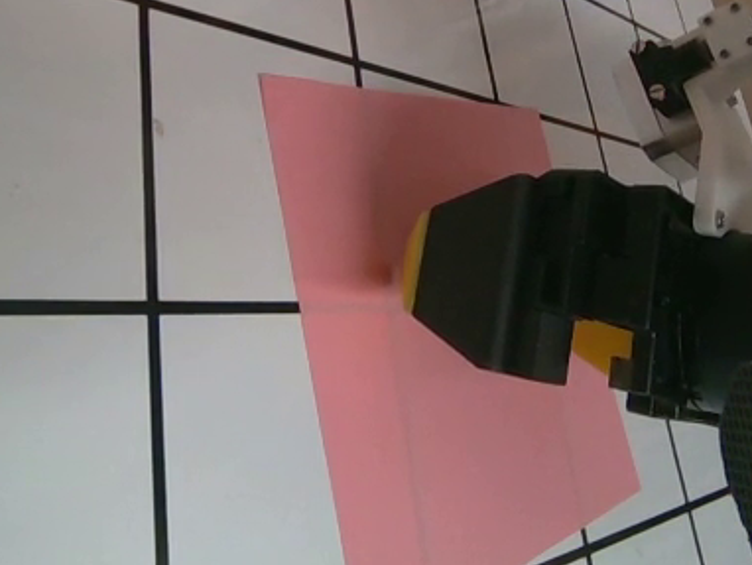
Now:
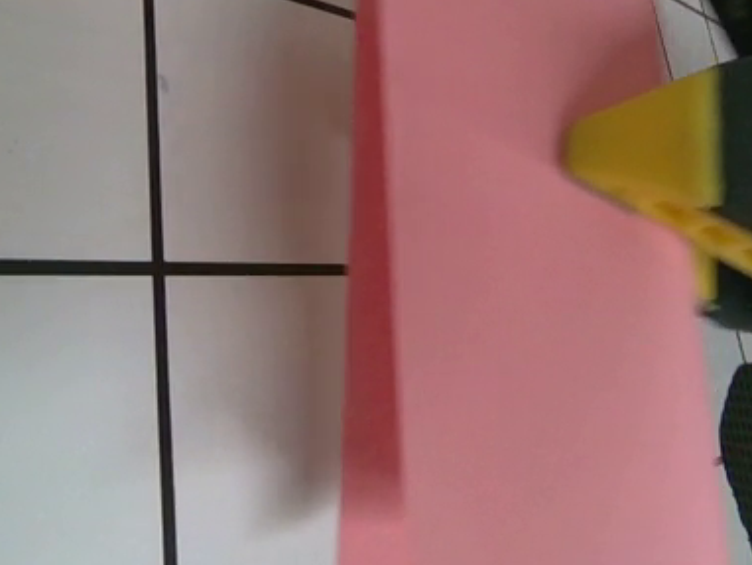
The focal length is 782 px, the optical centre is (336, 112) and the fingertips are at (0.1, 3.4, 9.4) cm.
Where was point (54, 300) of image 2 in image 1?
[52, 338]
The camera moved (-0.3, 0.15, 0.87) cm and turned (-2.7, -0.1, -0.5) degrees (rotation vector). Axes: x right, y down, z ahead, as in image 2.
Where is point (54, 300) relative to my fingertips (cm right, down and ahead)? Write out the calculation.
In image 1: (52, 338)
Lens distortion: small
Corrected for the turn = (52, 338) rotated by (2.7, 0.1, 0.5) degrees = (55, 296)
Disparity in y = 296 - 300 = -4 px, too small to triangulate
Depth ≈ 19.3 cm
Right of the camera = (x - centre x) · depth / focal length = (54 - 336) · 19.3 / 782 = -7.0 cm
Down from the camera = (y - centre y) · depth / focal length = (300 - 112) · 19.3 / 782 = 4.6 cm
Offset = (right, down, depth) - fingertips = (-7.0, 4.6, 19.3) - (0.1, 3.4, 9.4) = (-7.1, 1.2, 9.9) cm
Between the fingers? no
